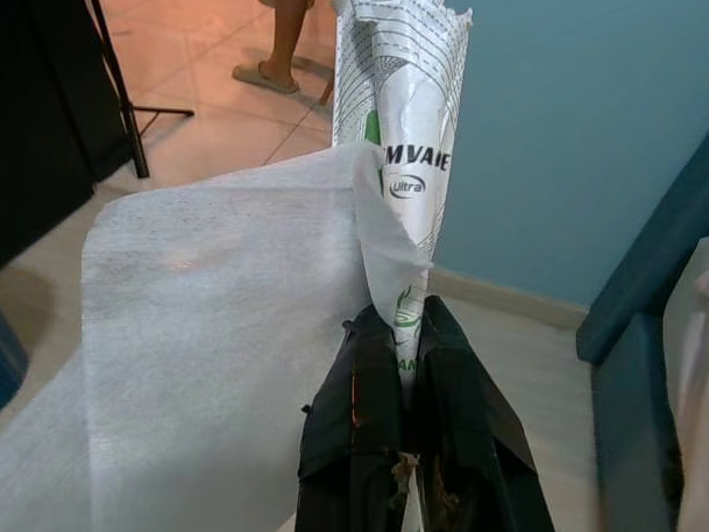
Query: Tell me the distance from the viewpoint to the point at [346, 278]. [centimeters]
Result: 9.7 centimetres
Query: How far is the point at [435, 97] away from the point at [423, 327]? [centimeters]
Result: 4.2 centimetres
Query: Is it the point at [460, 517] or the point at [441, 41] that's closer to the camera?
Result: the point at [460, 517]
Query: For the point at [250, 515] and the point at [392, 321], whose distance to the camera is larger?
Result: the point at [250, 515]
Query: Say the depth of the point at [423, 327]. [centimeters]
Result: 8.3 centimetres
